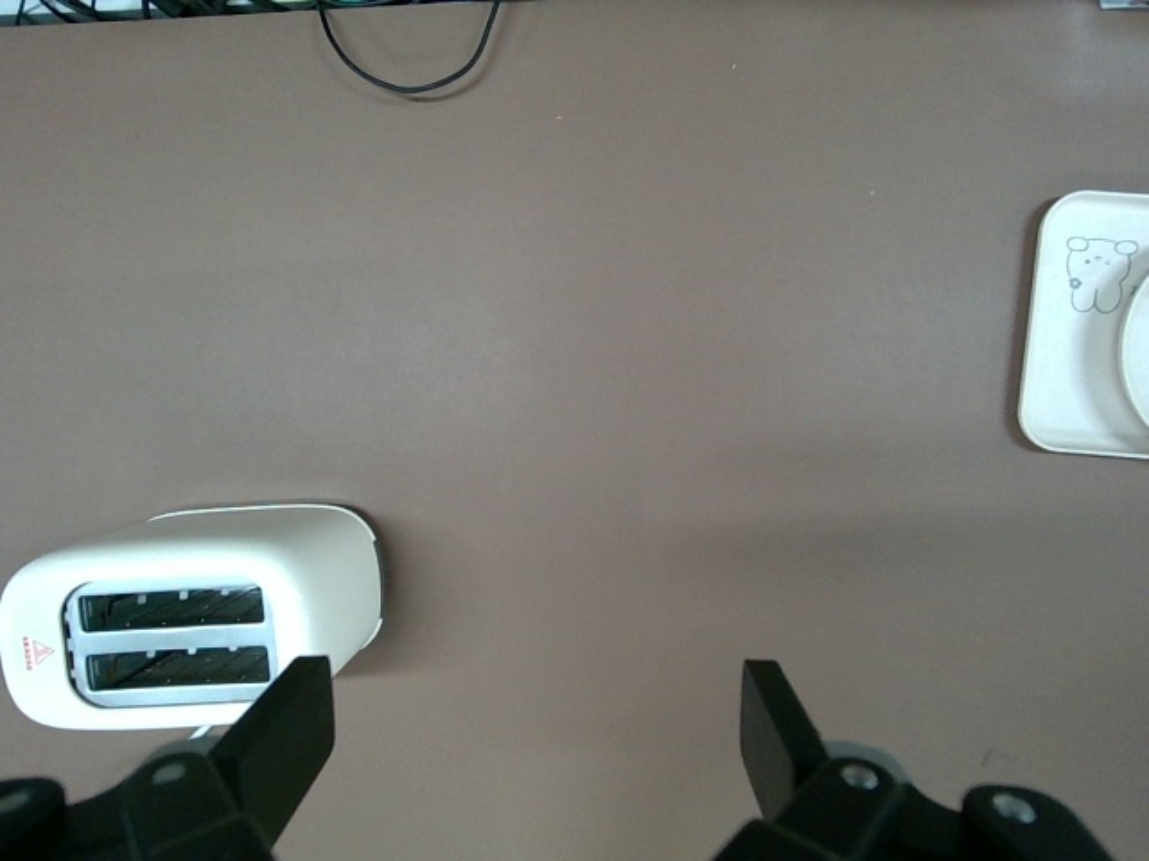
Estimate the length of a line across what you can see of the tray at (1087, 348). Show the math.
Actual size: about 22.5 cm
Edges: (1083, 191), (1083, 452)
Size in the image = 452 - 191 = 261 px
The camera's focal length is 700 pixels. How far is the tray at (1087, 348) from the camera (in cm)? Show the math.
Distance = focal length * actual size / size in the image = 700 * 22.5 / 261 = 60.3 cm
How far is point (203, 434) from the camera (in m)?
0.62
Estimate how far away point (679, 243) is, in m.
0.60
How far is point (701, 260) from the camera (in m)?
0.61
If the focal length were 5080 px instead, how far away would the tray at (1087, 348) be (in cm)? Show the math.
Distance = focal length * actual size / size in the image = 5080 * 22.5 / 261 = 437.9 cm
